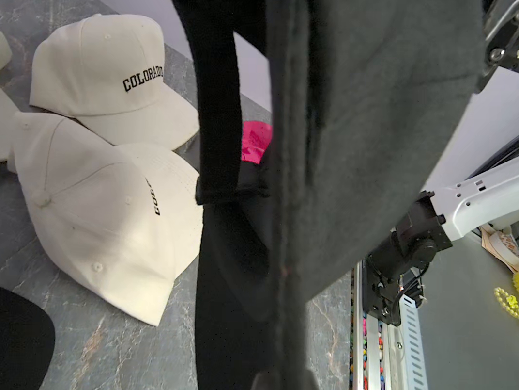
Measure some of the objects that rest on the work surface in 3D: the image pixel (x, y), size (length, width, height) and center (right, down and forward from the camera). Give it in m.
1. white baseball cap: [124, 222]; [0.201, 0.184, 0.091]; [-0.137, 0.017, 0.366] m

